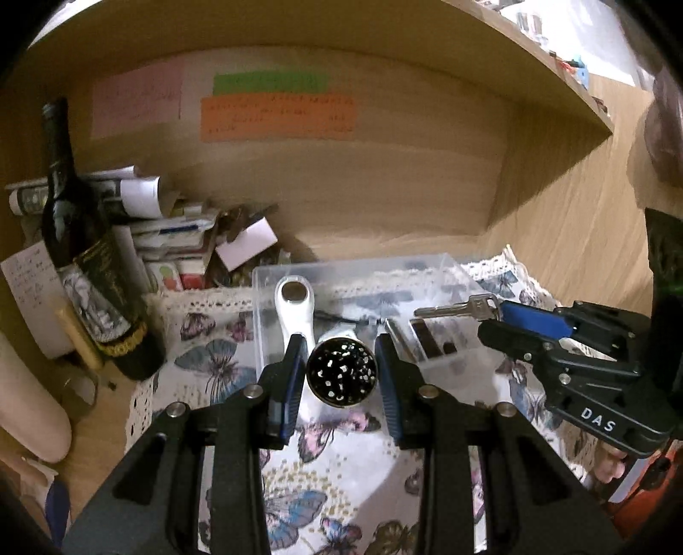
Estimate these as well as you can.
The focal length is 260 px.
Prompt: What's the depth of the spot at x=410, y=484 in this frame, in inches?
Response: Looks like 6.5 inches.

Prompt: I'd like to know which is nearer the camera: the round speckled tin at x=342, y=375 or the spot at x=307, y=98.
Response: That's the round speckled tin at x=342, y=375.

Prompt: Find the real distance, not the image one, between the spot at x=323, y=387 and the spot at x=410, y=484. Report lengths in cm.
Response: About 15.7 centimetres, straight-line.

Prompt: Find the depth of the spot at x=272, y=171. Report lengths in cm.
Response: It's about 32.7 centimetres away.

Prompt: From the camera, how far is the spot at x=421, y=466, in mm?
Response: Roughly 180 millimetres from the viewpoint.

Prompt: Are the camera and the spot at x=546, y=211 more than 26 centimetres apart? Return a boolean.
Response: True

